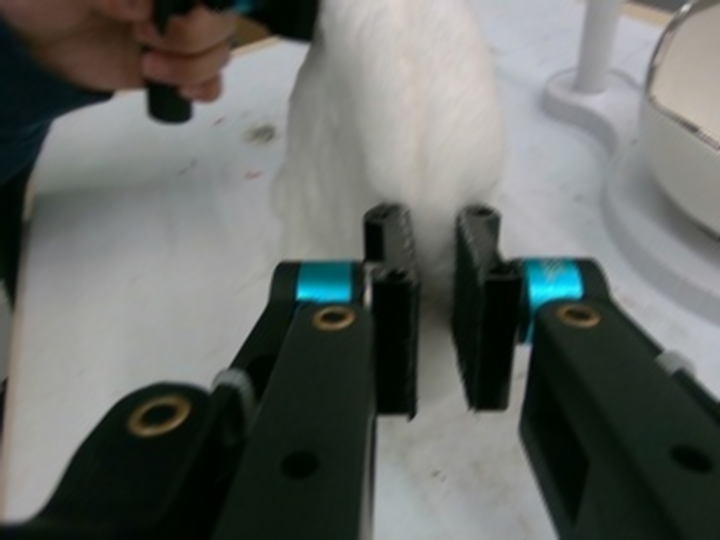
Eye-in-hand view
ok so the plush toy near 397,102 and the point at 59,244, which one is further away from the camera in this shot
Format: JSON {"value": "point at 59,244"}
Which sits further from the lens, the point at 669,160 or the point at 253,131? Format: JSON {"value": "point at 253,131"}
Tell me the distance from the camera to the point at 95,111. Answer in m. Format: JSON {"value_m": 0.459}
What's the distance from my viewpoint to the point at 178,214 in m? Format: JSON {"value_m": 0.315}
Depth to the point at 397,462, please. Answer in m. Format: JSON {"value_m": 0.177}
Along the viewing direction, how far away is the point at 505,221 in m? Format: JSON {"value_m": 0.257}
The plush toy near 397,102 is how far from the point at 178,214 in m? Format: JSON {"value_m": 0.237}
